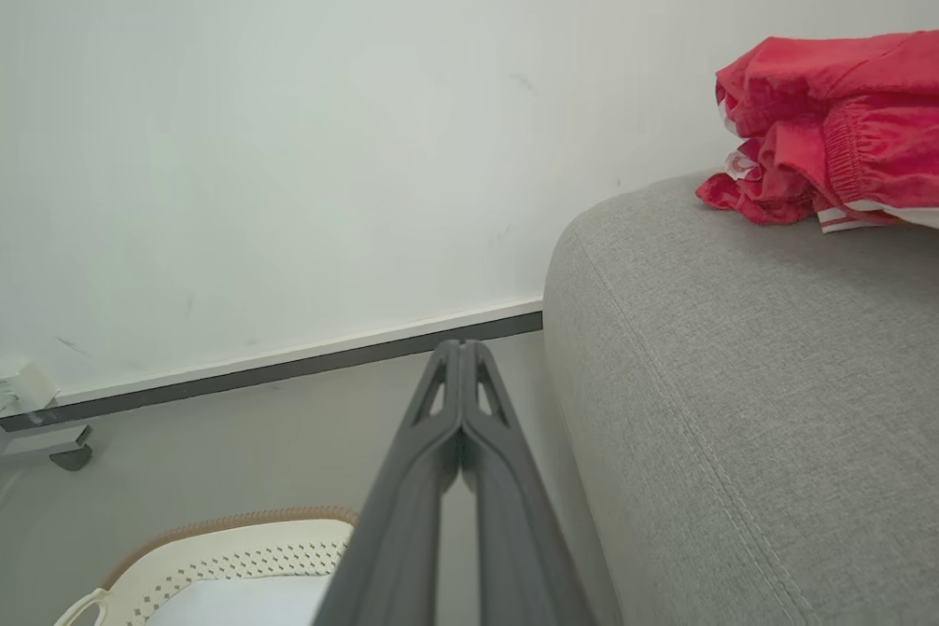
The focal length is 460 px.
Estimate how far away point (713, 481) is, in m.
0.23
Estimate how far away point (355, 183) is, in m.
0.70
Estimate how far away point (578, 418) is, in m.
0.39
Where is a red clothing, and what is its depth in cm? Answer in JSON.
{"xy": [902, 125], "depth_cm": 22.5}
